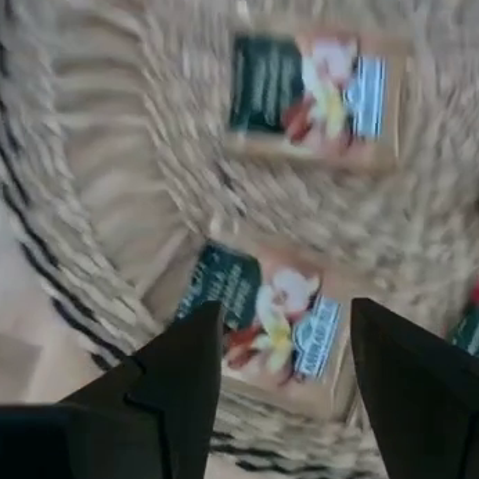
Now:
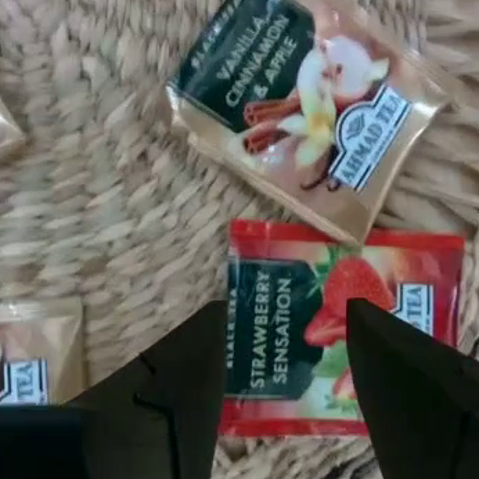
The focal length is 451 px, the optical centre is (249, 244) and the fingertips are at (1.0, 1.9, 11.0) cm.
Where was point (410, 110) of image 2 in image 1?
out of view
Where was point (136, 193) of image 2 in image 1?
[433, 230]
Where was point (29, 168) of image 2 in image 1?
[385, 184]
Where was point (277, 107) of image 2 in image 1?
out of view
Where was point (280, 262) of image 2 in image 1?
out of view
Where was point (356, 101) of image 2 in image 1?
out of view
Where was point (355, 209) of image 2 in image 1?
out of view
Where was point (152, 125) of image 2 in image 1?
[461, 195]
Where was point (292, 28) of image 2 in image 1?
out of view
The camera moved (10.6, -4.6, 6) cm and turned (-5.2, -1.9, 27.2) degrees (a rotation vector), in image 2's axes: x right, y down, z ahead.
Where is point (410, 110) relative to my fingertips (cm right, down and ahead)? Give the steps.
In image 1: out of view, so can't triangulate
Depth ~ 13.7 cm
Right of the camera = (x - centre x) * depth / focal length = (410 - 249) * 13.7 / 451 = 4.9 cm
Down from the camera = (y - centre y) * depth / focal length = (110 - 244) * 13.7 / 451 = -4.1 cm
Offset = (right, down, depth) - fingertips = (4.9, -4.1, 13.7) - (1.0, 1.9, 11.0) = (3.9, -6.0, 2.7) cm
Between the fingers? no
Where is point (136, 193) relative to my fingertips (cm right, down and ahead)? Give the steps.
In image 1: (433, 230)
Lens distortion: small
Corrected for the turn = (433, 230) rotated by (5.2, 1.9, -27.2) degrees = (416, 101)
Shift in x = 416 - 136 = 280 px
Pixels from centre = 416 - 249 = 167 px
Depth = (focal length * move right - pixels from centre * move ahead) / shift = (451 * 10.6 - 167 * 6) / 280 = (4780.6 - 1002) / 280 = 3778.6 / 280 = 13.5 cm
Right of the camera = (x - centre x) * depth / focal length = (136 - 249) * 13.5 / 451 = -3.4 cm
Down from the camera = (y - centre y) * depth / focal length = (193 - 244) * 13.5 / 451 = -1.5 cm
Offset = (right, down, depth) - fingertips = (-3.4, -1.5, 13.5) - (1.0, 1.9, 11.0) = (-4.4, -3.4, 2.5) cm
Between the fingers? no
